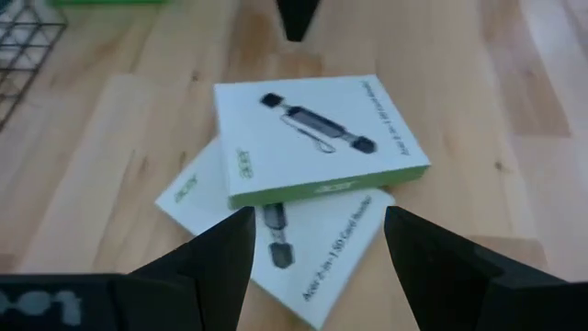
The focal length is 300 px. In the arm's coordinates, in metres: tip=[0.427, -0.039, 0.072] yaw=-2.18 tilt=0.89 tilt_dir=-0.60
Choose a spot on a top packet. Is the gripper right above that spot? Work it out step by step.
Top packet: pixel (316, 133)
Where the gripper would land: (317, 258)
Offset right in the picture ~ 0.001 m
Offset up in the picture ~ 0.067 m
Picture right, in the arm's axes = (cos(yaw), sin(yaw)) = (cos(-2.18), sin(-2.18)) = (-0.572, -0.820)
Picture up, in the arm's axes = (-sin(yaw), cos(yaw)) = (0.820, -0.572)
Move = offset right * picture right + offset up * picture up = 0.001 * (-0.572, -0.820) + 0.067 * (0.820, -0.572) = (0.054, -0.039) m
Goal = tip + move = (0.427, -0.039) + (0.054, -0.039) = (0.481, -0.078) m
Length of the move = sqrt(0.054**2 + (-0.039)**2) = 0.067 m
Lined up (within 0.02 m)? 0.067 >= 0.02, so no
